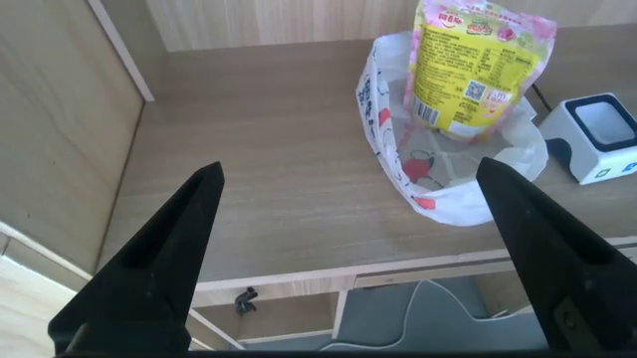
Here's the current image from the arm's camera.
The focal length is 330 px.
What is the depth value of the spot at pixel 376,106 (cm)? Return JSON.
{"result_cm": 43.7}
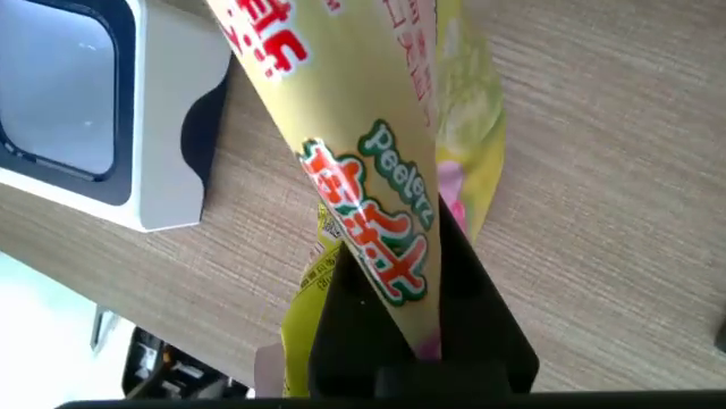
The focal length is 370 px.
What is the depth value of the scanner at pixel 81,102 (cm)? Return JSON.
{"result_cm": 15.8}
